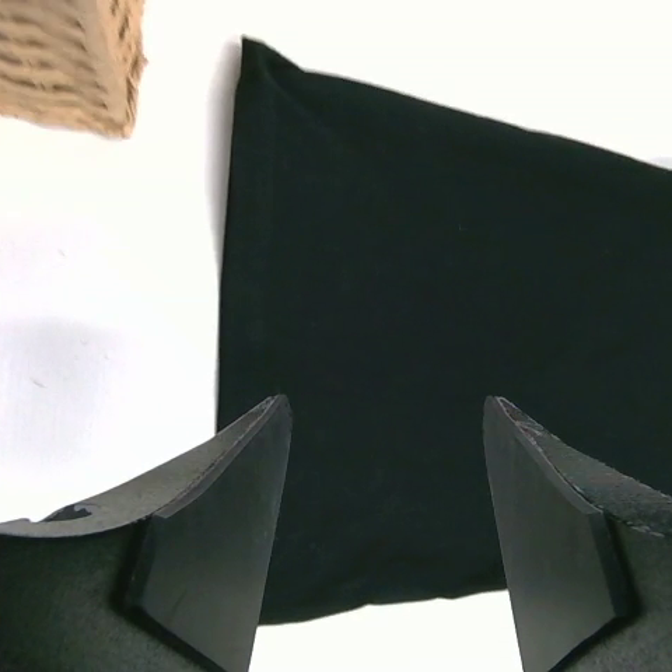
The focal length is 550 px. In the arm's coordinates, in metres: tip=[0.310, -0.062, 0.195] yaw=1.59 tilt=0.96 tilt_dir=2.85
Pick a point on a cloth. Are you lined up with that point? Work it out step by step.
Cloth: at (472, 280)
Where the gripper would land if lowered straight down: (264, 376)
Error right in the picture: about 0.137 m
Error up in the picture: about 0.061 m
Picture right, in the arm's axes = (cos(yaw), sin(yaw)) = (cos(1.59), sin(1.59)) = (-0.019, 1.000)
Picture up, in the arm's axes = (-sin(yaw), cos(yaw)) = (-1.000, -0.019)
Move = error right * picture right + error up * picture up = 0.137 * (-0.019, 1.000) + 0.061 * (-1.000, -0.019) = (-0.064, 0.136) m
New position = tip + move = (0.310, -0.062) + (-0.064, 0.136) = (0.246, 0.074) m
Distance to move = sqrt((-0.064)^2 + 0.136^2) = 0.150 m
Lined up (within 0.02 m)? 0.150 >= 0.02, so no
